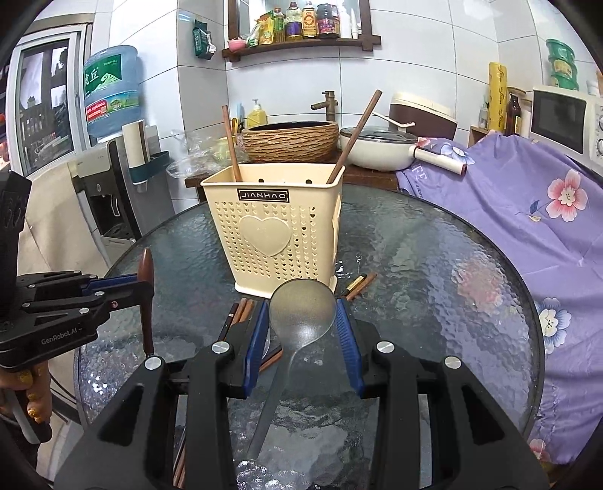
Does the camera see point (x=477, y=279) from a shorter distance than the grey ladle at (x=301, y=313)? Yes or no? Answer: no
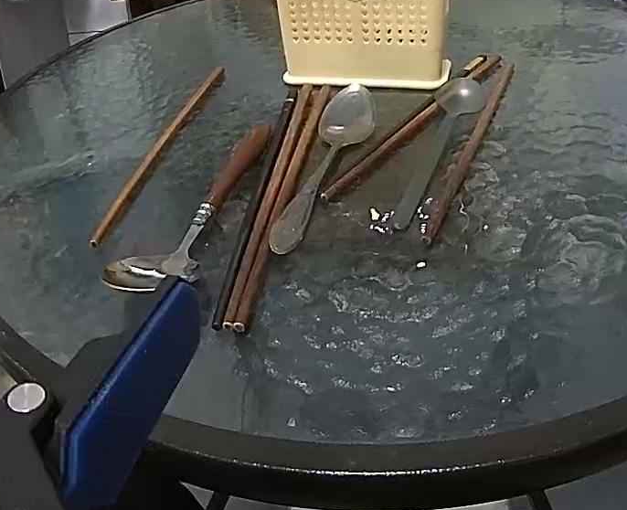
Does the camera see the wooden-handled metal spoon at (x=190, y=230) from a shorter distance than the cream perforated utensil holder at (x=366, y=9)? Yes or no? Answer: yes
